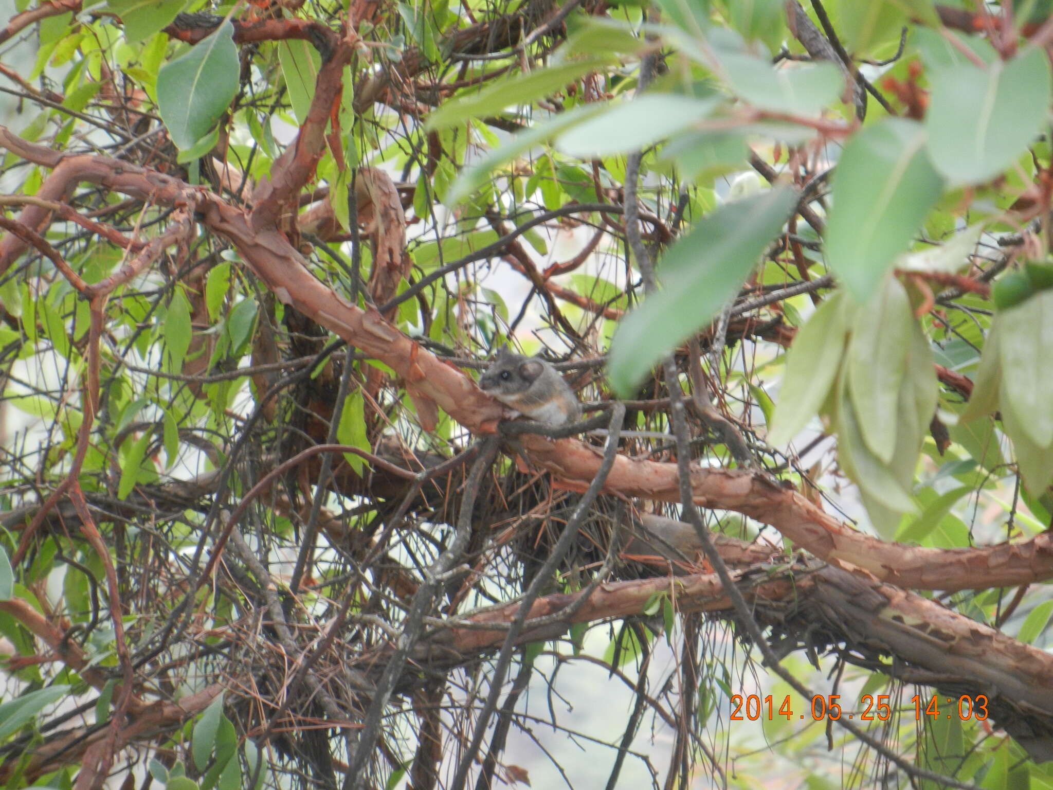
<question>The green leaf at 697,282 — depth?
(1) 99.2 centimetres (2) 21.4 centimetres (3) 46.1 centimetres</question>
<answer>(3) 46.1 centimetres</answer>
<question>So how far away from us is the mouse in this picture?
(1) 22.5 centimetres (2) 47.8 centimetres (3) 101.6 centimetres (4) 215.8 centimetres</question>
<answer>(3) 101.6 centimetres</answer>
<question>How far into the scene is the surface at 300,69, counting from the camera?
(1) 162.5 centimetres (2) 52.6 centimetres (3) 76.6 centimetres (4) 111.6 centimetres</question>
<answer>(3) 76.6 centimetres</answer>
<question>Does the surface at 556,454 or the surface at 716,270 sit farther from the camera?
(1) the surface at 716,270 (2) the surface at 556,454</question>
<answer>(2) the surface at 556,454</answer>
<question>What's the z-distance of the surface at 238,580 from the camera?
(1) 184.0 centimetres (2) 95.0 centimetres</question>
<answer>(2) 95.0 centimetres</answer>
<question>Not the pixel distance, the real one: how far is the mouse at 531,388 from the green leaf at 697,282?
(1) 20.3 centimetres (2) 33.7 centimetres (3) 55.9 centimetres (4) 12.2 centimetres</question>
<answer>(3) 55.9 centimetres</answer>
